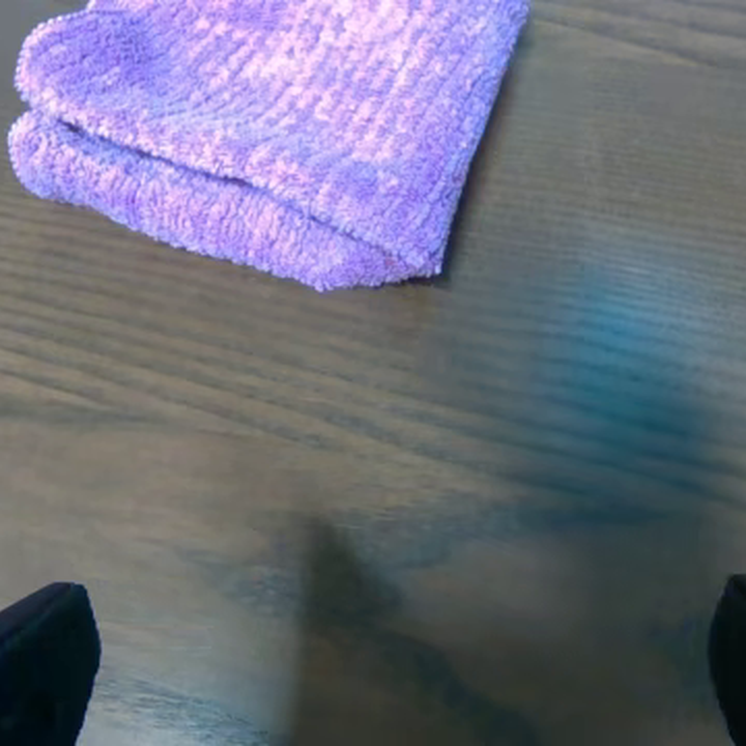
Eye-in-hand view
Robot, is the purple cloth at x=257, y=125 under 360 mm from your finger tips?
Yes
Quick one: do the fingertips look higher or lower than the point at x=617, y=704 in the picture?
Higher
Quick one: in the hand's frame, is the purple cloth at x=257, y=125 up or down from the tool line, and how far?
49 mm up
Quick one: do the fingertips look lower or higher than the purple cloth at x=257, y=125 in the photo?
Lower
